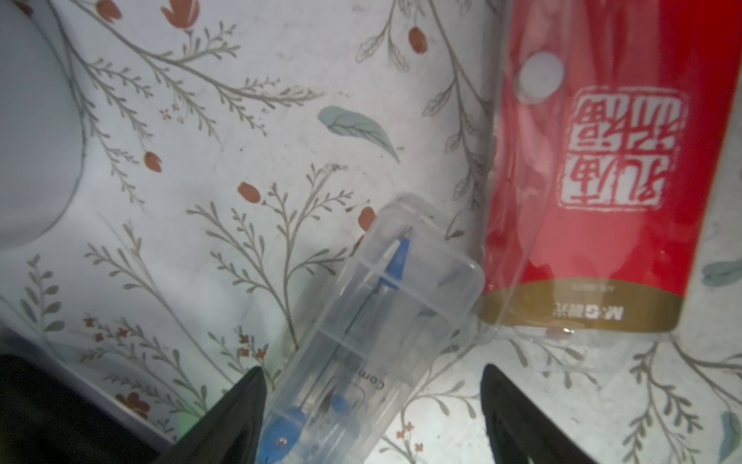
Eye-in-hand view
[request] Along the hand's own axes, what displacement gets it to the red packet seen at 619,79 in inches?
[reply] right by 3.1, up by 3.6 and forward by 1.2
